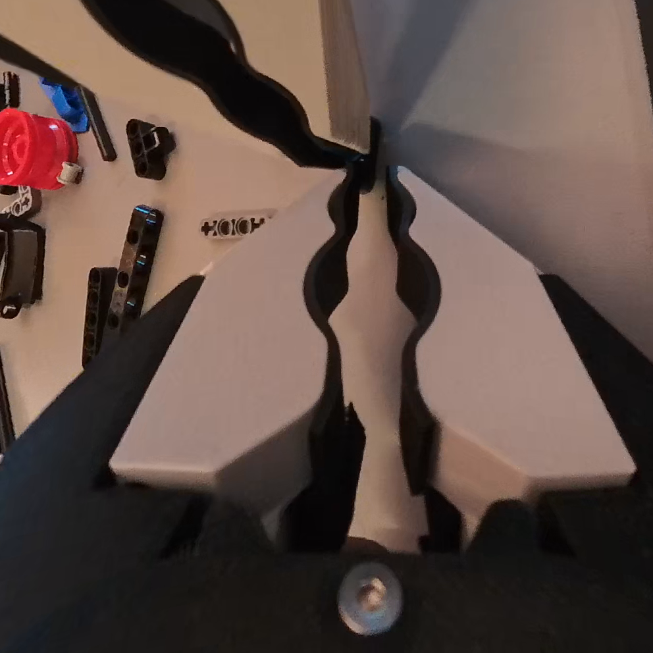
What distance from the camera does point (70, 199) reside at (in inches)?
8.97

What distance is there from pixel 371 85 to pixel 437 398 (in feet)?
0.362

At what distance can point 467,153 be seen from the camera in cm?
13.5

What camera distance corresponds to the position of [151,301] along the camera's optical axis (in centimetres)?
20.6

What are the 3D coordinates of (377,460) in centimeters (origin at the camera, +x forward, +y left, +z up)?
(16.1, -1.6, -3.6)

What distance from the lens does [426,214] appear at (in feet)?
0.353

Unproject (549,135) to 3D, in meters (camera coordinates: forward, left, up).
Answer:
(0.123, -0.057, 0.049)

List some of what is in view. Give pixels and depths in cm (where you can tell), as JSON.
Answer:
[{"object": "red wheel hub", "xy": [27, 147], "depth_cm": 20.7}, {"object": "thin grey beam", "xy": [237, 225]}]

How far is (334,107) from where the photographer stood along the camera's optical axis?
0.111 metres

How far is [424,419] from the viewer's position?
0.239 ft

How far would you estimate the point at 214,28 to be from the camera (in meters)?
0.111

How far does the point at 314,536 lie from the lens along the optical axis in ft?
0.560
